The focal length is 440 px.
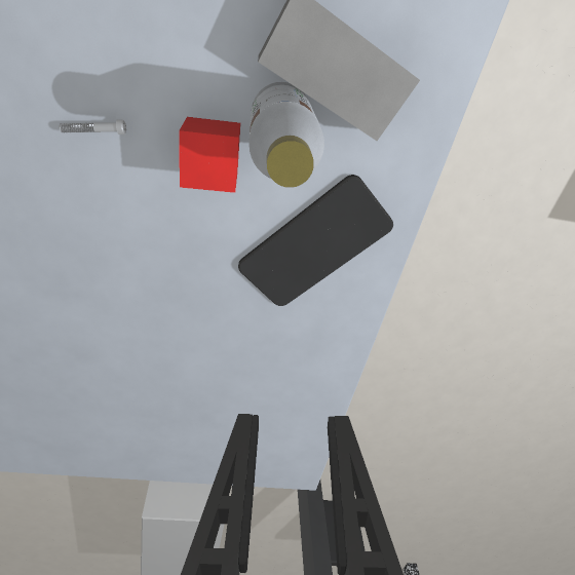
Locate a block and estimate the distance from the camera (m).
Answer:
(208, 154), 0.361 m

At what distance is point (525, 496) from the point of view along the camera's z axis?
2.230 meters

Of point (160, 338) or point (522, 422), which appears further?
point (522, 422)

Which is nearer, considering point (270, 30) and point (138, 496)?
point (270, 30)

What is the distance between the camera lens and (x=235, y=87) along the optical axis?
1.239 feet

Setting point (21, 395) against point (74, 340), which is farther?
point (21, 395)

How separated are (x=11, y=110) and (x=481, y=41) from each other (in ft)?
1.327

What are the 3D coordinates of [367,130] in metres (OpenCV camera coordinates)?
(0.067, -0.131, 0.367)

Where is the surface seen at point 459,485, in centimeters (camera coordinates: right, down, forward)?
(84.0, 96.6, 213.9)

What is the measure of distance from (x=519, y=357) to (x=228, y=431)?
1.424 m

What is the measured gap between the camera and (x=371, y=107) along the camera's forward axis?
0.357 meters

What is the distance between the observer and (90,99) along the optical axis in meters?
0.376

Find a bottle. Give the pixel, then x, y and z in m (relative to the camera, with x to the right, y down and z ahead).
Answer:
[284, 135], at (-0.002, -0.099, 0.284)

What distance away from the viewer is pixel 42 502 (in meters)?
2.030

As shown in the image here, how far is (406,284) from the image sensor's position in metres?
1.453

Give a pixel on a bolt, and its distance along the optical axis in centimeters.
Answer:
[94, 127], 38.0 centimeters

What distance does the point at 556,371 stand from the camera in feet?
5.660

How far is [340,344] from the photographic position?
1.802 ft

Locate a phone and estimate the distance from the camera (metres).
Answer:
[316,241], 0.457 metres

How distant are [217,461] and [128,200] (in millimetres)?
428

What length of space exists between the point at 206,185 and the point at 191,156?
1.06 inches
